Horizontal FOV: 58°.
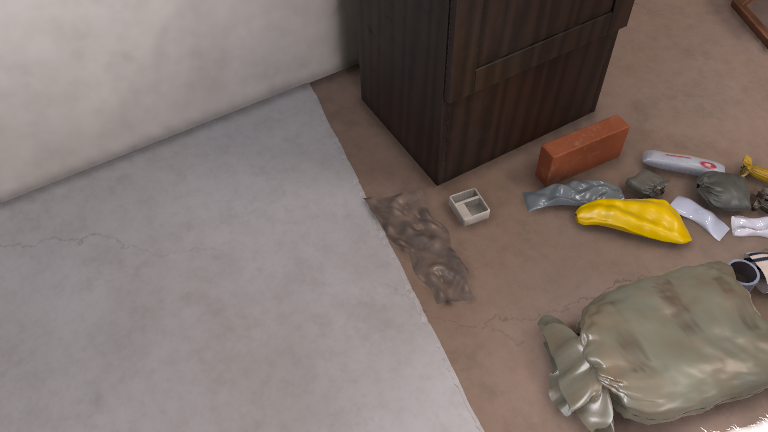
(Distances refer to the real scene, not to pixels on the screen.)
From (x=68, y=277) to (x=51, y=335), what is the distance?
155 millimetres

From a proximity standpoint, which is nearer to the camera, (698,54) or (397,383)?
(397,383)

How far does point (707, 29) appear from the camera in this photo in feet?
7.250

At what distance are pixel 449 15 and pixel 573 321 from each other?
0.721 metres

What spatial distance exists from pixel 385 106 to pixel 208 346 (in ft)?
2.595

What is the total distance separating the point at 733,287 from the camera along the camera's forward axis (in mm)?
1472

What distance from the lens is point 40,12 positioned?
1.523 meters

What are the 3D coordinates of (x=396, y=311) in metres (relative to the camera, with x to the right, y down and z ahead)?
(0.028, 0.216, 1.578)

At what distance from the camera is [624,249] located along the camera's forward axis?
1.680 m

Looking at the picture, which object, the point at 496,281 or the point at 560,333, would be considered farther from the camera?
the point at 496,281

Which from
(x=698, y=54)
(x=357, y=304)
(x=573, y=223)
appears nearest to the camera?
(x=357, y=304)

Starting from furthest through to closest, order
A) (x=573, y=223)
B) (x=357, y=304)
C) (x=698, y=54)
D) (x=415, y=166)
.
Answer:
(x=698, y=54), (x=415, y=166), (x=573, y=223), (x=357, y=304)

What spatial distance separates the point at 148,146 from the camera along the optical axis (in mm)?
1919

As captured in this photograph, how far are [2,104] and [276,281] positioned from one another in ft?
2.488

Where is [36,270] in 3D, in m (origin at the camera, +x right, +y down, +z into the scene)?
(-0.831, 0.130, 1.665)

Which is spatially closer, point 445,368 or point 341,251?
point 445,368

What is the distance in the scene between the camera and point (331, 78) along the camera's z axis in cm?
209.1

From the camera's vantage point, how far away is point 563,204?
1.752 meters

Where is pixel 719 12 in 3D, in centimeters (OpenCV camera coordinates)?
(109.1, -66.2, 226.5)

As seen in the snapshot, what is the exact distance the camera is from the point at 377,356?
1508mm

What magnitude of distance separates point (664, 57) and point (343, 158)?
3.445ft

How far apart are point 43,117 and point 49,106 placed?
1.34 inches

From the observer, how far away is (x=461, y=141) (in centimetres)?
173.4
